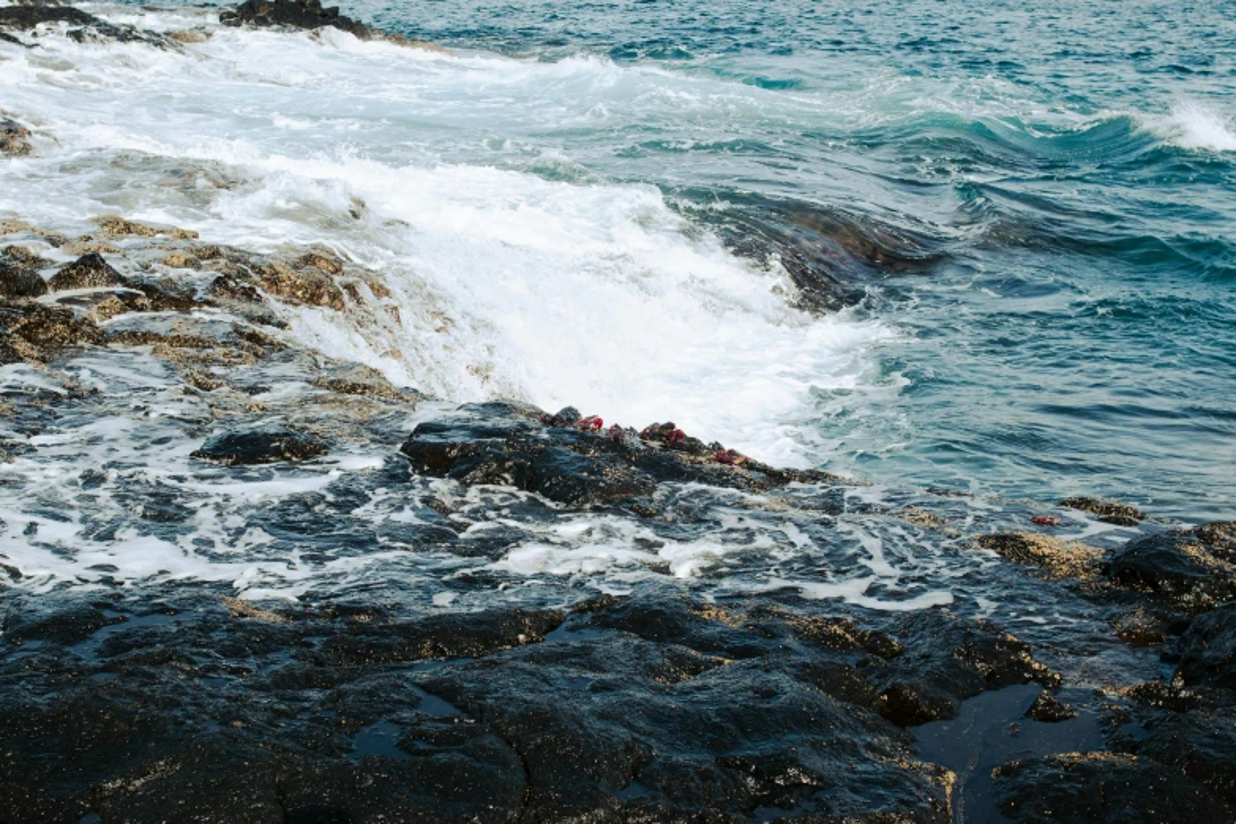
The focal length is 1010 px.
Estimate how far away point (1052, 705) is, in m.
4.219
